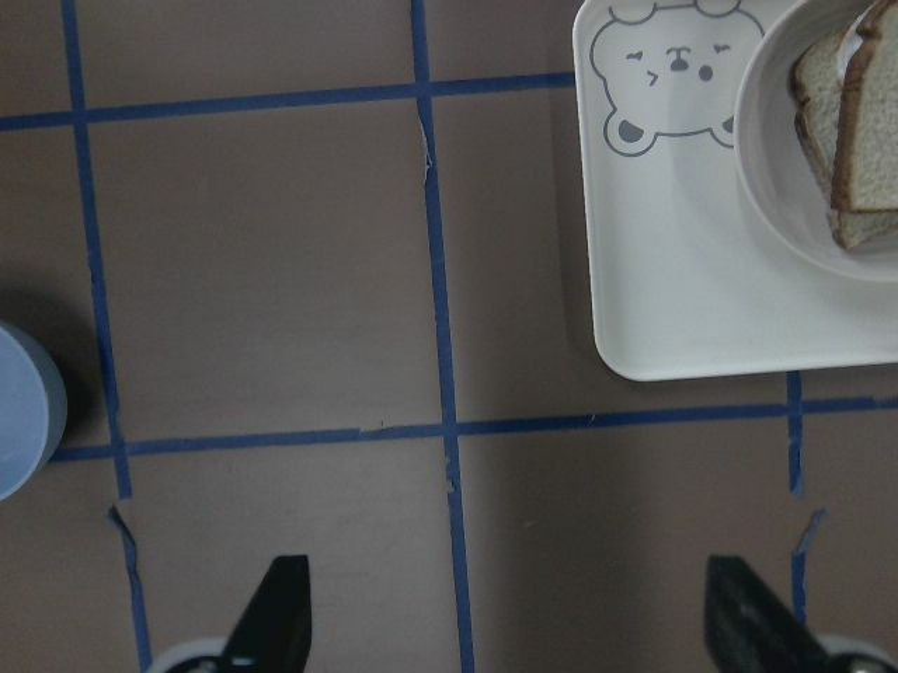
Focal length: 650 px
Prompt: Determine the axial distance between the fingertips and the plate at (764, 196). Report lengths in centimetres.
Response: 29.8 cm ahead.

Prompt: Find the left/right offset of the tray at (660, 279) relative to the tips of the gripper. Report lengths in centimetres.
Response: From here, 13.0 cm right.

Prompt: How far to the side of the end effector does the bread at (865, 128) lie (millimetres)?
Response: Roughly 220 mm right.

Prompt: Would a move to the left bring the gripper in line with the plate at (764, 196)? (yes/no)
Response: No.

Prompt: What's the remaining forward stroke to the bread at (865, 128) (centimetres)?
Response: 22.8 cm along the approach axis.

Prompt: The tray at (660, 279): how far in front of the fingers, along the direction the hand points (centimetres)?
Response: Roughly 30.5 cm ahead of the tips.

